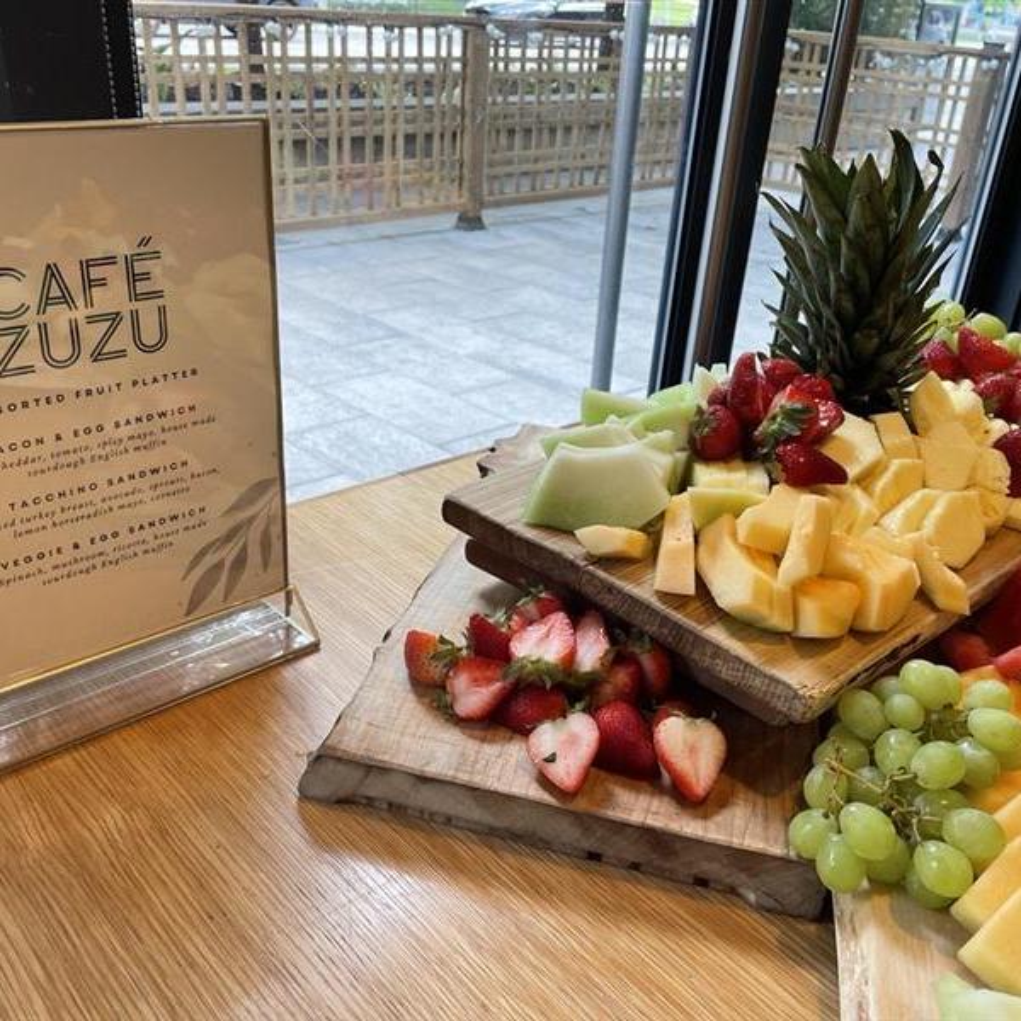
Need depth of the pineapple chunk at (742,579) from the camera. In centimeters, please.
about 80.2 centimeters
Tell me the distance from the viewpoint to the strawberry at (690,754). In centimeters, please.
about 79.2 centimeters
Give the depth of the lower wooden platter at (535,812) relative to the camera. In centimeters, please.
about 79.0 centimeters
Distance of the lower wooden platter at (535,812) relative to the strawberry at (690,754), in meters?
about 0.083 meters
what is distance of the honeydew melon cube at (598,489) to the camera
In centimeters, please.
about 86.3 centimeters
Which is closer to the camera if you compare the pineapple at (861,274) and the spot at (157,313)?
the spot at (157,313)
